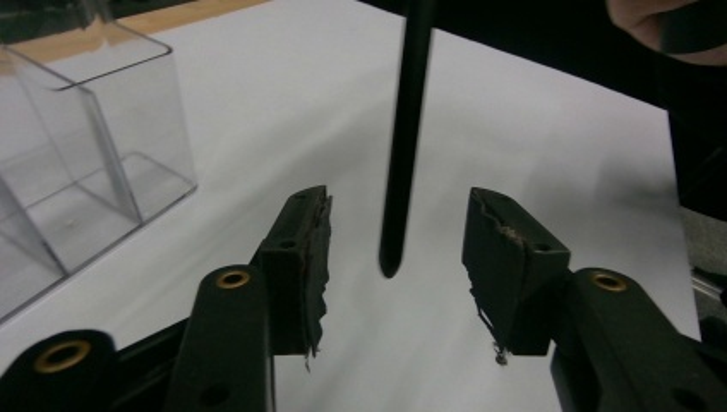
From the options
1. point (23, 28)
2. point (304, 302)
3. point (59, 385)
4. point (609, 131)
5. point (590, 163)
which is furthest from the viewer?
point (609, 131)

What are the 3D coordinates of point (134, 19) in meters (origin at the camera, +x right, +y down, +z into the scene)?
(-0.272, -0.221, 0.438)

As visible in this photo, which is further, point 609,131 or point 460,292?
point 609,131

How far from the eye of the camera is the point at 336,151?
282 millimetres

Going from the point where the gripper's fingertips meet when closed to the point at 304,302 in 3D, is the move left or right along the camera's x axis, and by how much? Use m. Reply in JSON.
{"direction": "left", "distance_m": 0.022}

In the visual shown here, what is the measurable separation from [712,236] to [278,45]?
1563 mm

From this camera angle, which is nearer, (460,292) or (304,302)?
(304,302)

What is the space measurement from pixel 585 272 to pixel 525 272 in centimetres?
1.1

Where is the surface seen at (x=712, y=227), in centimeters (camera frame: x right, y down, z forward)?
(121.4, 7.4, 128.7)

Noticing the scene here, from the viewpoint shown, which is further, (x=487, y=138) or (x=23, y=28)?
(x=487, y=138)

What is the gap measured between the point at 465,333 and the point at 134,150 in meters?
0.188

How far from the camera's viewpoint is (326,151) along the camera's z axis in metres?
0.280

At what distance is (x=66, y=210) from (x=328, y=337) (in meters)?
0.130

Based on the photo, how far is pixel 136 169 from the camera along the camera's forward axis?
0.185 metres

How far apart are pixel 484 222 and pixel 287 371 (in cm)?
11.9

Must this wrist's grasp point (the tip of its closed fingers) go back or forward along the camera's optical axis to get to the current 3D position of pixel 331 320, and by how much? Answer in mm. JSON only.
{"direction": "forward", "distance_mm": 70}

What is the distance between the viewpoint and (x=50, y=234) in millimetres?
161

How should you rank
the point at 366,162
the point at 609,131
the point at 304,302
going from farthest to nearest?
the point at 609,131 > the point at 366,162 > the point at 304,302

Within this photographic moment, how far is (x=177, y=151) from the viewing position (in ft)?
0.674

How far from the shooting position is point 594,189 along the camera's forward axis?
29.8cm

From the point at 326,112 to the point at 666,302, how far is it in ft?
0.899

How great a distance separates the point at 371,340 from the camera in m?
0.179

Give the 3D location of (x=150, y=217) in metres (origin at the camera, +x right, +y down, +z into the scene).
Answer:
(-0.120, 0.006, 0.208)

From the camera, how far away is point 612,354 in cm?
5.4

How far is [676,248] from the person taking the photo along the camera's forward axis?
263 millimetres

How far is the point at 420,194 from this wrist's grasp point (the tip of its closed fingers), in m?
0.152

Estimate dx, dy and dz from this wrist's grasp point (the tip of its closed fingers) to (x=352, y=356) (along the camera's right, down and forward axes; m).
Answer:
(-0.015, 0.062, 0.059)
